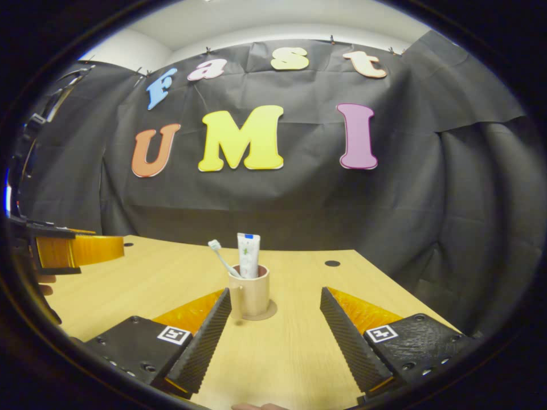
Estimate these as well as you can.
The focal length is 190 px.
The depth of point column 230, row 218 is 28.2 in.
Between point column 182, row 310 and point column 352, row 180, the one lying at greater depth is point column 352, row 180.
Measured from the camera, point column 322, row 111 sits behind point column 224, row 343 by 17.7 in.
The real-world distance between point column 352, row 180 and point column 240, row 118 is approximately 21.5 in.
